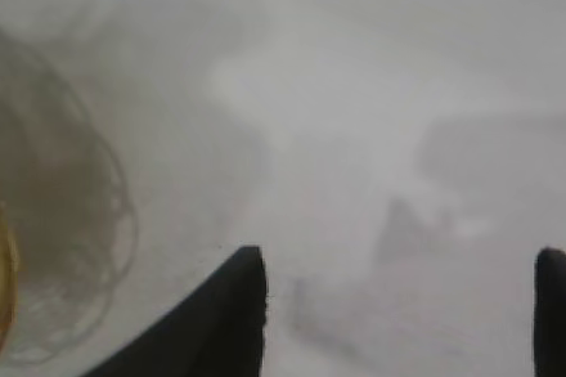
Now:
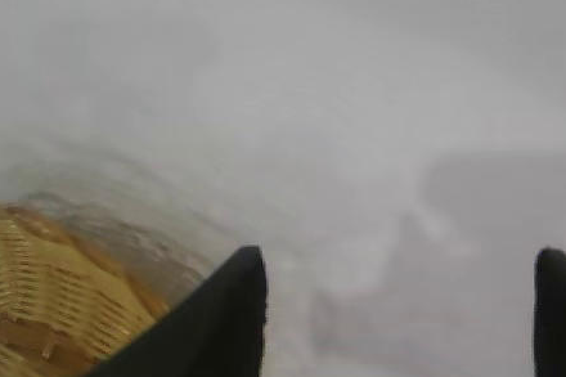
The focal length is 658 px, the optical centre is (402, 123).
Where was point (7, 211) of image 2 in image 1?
out of view
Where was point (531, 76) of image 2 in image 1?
[524, 57]
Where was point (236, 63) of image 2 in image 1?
[185, 59]
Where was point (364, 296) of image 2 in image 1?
[342, 322]
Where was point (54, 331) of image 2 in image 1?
out of view
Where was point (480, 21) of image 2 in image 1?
out of view
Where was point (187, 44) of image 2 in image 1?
[130, 39]
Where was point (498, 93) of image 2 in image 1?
[486, 79]
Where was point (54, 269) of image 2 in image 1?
out of view
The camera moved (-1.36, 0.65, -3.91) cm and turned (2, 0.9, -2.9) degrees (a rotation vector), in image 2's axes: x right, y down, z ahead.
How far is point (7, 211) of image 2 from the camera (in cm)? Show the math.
Same point in image 1: out of view, so can't triangulate
Depth by eye ~ 26.8 cm
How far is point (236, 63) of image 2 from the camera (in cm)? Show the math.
Same point in image 1: (185, 59)
Lens distortion: small
With the camera's turn undone = (185, 59) rotated by (-2, -0.9, 2.9) degrees = (177, 71)
Parallax in x = 177 - 236 = -59 px
Pixels from centre = 177 - 402 = -225 px
Depth = (focal length * move right - pixels from centre * move ahead) / parallax = (658 * (-1.36) - (-225) * (-3.91)) / (-59) = (-894.88 - 879.75) / (-59) = -1774.63 / (-59) = 30.1 cm
